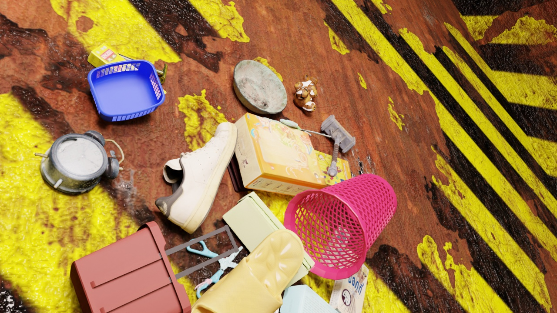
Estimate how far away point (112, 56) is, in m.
0.756
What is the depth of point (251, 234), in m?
0.728
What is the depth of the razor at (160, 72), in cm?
81.0
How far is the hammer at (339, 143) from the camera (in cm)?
96.6
